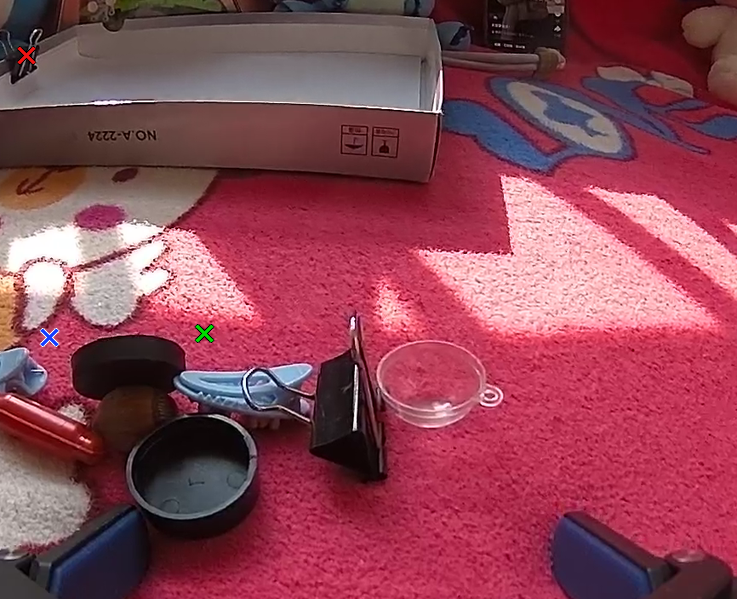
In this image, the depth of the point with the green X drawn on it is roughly 208 mm.
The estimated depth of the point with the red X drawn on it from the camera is 390 mm.
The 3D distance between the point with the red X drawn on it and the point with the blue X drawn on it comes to 304 mm.
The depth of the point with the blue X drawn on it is 199 mm.
